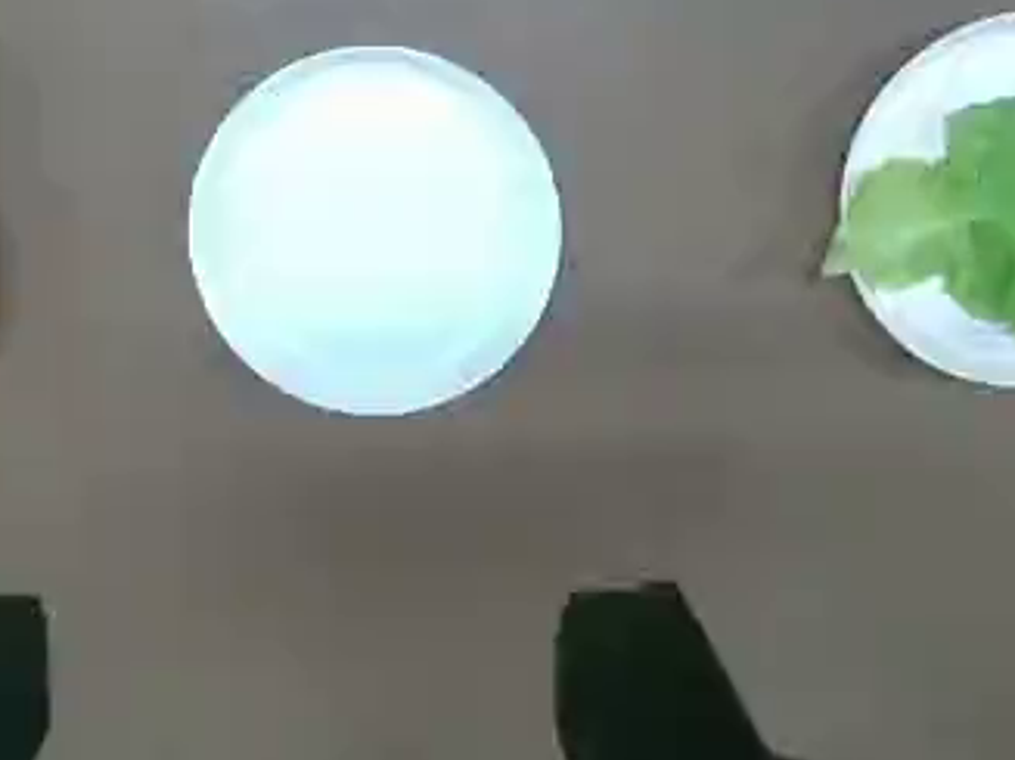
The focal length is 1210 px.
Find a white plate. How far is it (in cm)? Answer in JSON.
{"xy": [374, 237], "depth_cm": 61.2}
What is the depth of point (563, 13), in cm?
60.0
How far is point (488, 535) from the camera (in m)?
0.632
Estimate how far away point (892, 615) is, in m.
0.628
